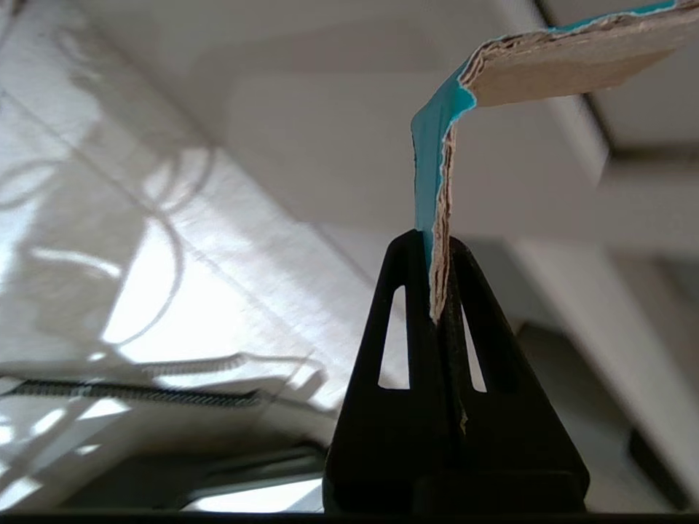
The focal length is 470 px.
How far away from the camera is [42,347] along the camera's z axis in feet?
1.974

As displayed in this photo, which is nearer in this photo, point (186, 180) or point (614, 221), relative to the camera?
point (614, 221)

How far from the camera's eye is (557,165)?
0.234m

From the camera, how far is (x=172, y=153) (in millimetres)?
625

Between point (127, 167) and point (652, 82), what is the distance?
590 mm

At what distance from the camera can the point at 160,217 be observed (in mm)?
629

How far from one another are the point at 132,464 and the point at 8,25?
551 mm

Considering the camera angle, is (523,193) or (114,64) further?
(114,64)

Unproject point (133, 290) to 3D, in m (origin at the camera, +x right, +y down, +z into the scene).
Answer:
(-0.275, 0.036, 0.627)

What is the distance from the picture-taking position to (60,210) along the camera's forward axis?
59.4 centimetres

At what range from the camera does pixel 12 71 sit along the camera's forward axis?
0.565 meters

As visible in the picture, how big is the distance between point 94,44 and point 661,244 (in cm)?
62.4

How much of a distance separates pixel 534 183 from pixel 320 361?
540 millimetres

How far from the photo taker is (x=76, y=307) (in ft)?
1.996

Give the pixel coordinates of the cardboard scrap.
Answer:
(574,54)

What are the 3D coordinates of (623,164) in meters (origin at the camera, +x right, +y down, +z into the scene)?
(0.129, -0.046, 0.214)

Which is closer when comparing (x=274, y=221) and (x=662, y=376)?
(x=662, y=376)

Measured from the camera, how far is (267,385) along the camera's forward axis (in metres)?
0.707
